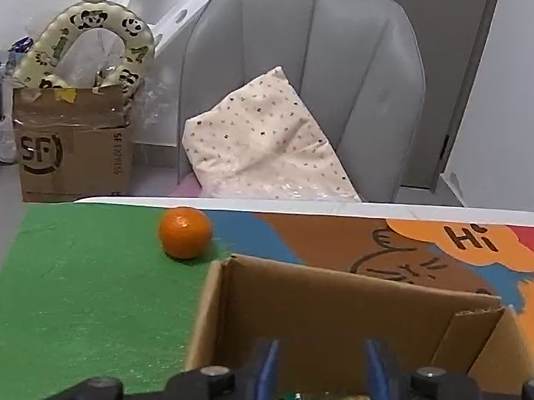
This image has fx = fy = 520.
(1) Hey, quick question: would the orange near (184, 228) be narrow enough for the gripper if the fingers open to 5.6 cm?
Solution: yes
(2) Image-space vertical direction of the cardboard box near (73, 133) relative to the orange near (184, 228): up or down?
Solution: up
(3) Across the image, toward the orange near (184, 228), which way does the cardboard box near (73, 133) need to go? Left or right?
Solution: right
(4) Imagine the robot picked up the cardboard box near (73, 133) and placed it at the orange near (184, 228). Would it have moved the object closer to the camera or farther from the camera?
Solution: closer
